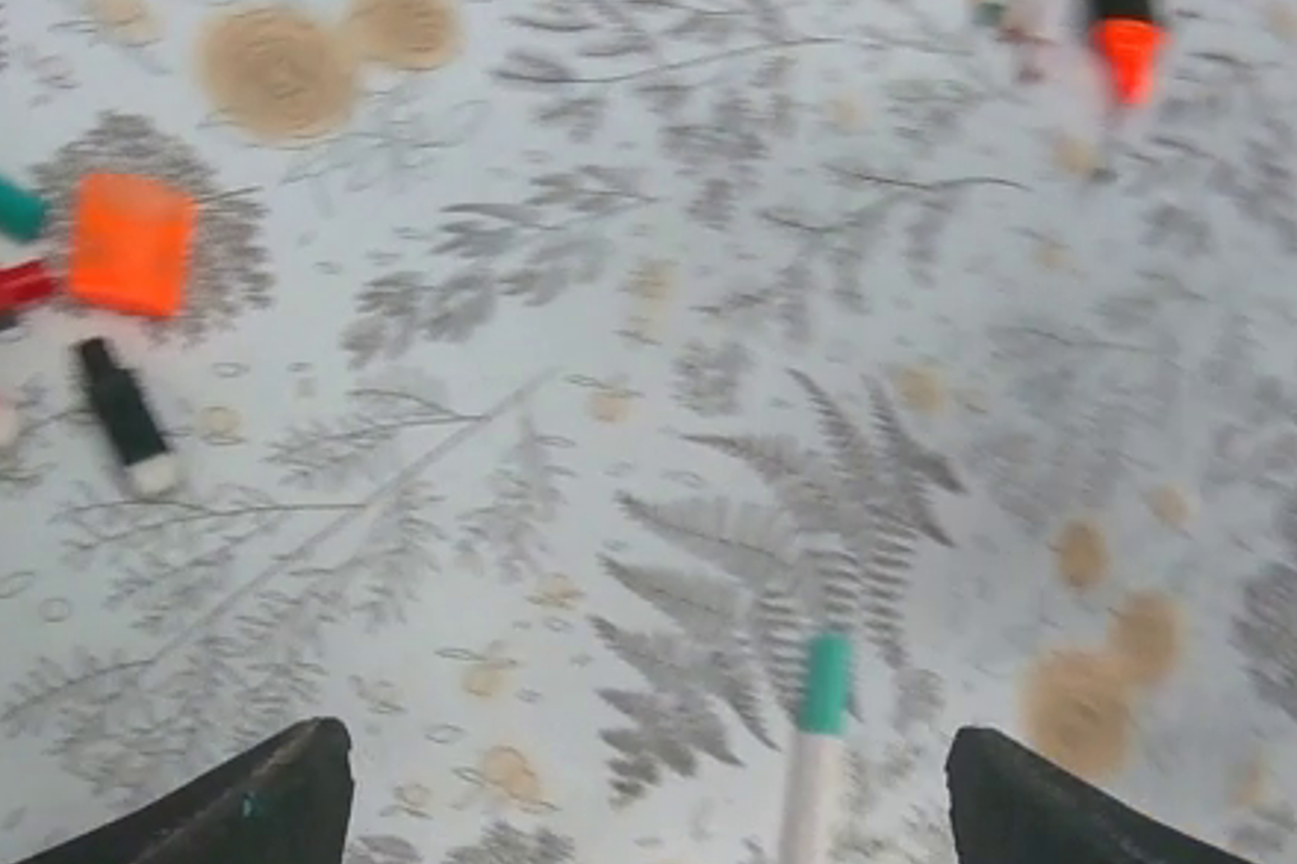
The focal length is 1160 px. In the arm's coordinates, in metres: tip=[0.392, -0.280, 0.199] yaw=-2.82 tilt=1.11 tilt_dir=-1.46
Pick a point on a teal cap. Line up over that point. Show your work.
Teal cap: pixel (829, 659)
Where the gripper would land: (399, 790)
Gap right in the image ≈ 0.124 m
Gap up in the image ≈ 0.041 m
Image right, in the arm's axes = (cos(yaw), sin(yaw)) = (cos(-2.82), sin(-2.82)) = (-0.949, -0.316)
Image up, in the arm's axes = (-sin(yaw), cos(yaw)) = (0.316, -0.949)
Move = gap right × image right + gap up × image up = 0.124 × (-0.949, -0.316) + 0.041 × (0.316, -0.949) = (-0.105, -0.078) m
Target = tip + move = (0.392, -0.280) + (-0.105, -0.078) = (0.287, -0.358) m
Length of the move = √((-0.105)² + (-0.078)²) = 0.131 m
Lined up before moving (within 0.02 m)? 0.131 ≥ 0.02, so no
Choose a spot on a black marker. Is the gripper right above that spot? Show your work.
Black marker: pixel (113, 393)
Where the gripper would land: (399, 790)
Gap right in the image ≈ -0.077 m
Gap up in the image ≈ 0.094 m
Image right, in the arm's axes = (cos(yaw), sin(yaw)) = (cos(-2.82), sin(-2.82)) = (-0.949, -0.316)
Image up, in the arm's axes = (-sin(yaw), cos(yaw)) = (0.316, -0.949)
Move = gap right × image right + gap up × image up = -0.077 × (-0.949, -0.316) + 0.094 × (0.316, -0.949) = (0.103, -0.065) m
Target = tip + move = (0.392, -0.280) + (0.103, -0.065) = (0.495, -0.345) m
Length of the move = √(0.103² + (-0.065)²) = 0.122 m
Lined up (within 0.02 m)? 0.122 ≥ 0.02, so no
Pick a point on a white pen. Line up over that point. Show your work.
White pen: pixel (815, 768)
Where the gripper would land: (399, 790)
Gap right in the image ≈ 0.121 m
Gap up in the image ≈ 0.008 m
Image right, in the arm's axes = (cos(yaw), sin(yaw)) = (cos(-2.82), sin(-2.82)) = (-0.949, -0.316)
Image up, in the arm's axes = (-sin(yaw), cos(yaw)) = (0.316, -0.949)
Move = gap right × image right + gap up × image up = 0.121 × (-0.949, -0.316) + 0.008 × (0.316, -0.949) = (-0.112, -0.046) m
Target = tip + move = (0.392, -0.280) + (-0.112, -0.046) = (0.280, -0.326) m
Length of the move = √((-0.112)² + (-0.046)²) = 0.121 m
Lined up before moving (within 0.02 m)? 0.121 ≥ 0.02, so no
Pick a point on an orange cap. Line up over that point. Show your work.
Orange cap: pixel (1130, 39)
Where the gripper would land: (399, 790)
Gap right in the image ≈ 0.241 m
Gap up in the image ≈ 0.270 m
Image right, in the arm's axes = (cos(yaw), sin(yaw)) = (cos(-2.82), sin(-2.82)) = (-0.949, -0.316)
Image up, in the arm's axes = (-sin(yaw), cos(yaw)) = (0.316, -0.949)
Move = gap right × image right + gap up × image up = 0.241 × (-0.949, -0.316) + 0.270 × (0.316, -0.949) = (-0.143, -0.332) m
Target = tip + move = (0.392, -0.280) + (-0.143, -0.332) = (0.249, -0.612) m
Length of the move = √((-0.143)² + (-0.332)²) = 0.361 m
Lined up before moving (within 0.02 m)? 0.361 ≥ 0.02, so no
